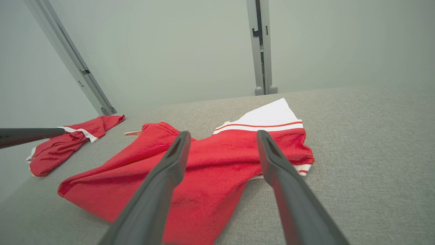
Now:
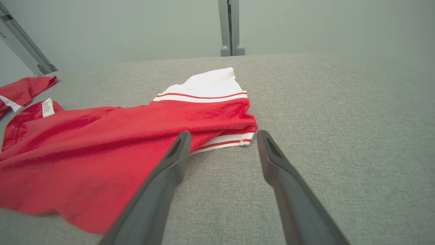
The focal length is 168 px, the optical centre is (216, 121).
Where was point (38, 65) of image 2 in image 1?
[102, 108]
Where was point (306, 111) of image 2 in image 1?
[351, 138]
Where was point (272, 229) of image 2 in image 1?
out of view
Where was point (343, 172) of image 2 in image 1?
[398, 194]
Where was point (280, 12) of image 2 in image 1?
[310, 54]
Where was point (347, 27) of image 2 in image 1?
[380, 61]
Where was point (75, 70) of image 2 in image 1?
[137, 110]
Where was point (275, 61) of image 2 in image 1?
[312, 96]
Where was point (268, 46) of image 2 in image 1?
[301, 84]
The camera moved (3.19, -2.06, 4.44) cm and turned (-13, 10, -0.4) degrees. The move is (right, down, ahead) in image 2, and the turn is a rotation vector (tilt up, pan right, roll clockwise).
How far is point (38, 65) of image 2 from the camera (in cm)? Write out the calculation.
Same point in image 1: (102, 108)
Lens distortion: too large to triangulate
Depth: about 84.9 cm
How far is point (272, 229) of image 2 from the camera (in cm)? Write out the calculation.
Same point in image 1: out of view, so can't triangulate
Depth: about 17.4 cm
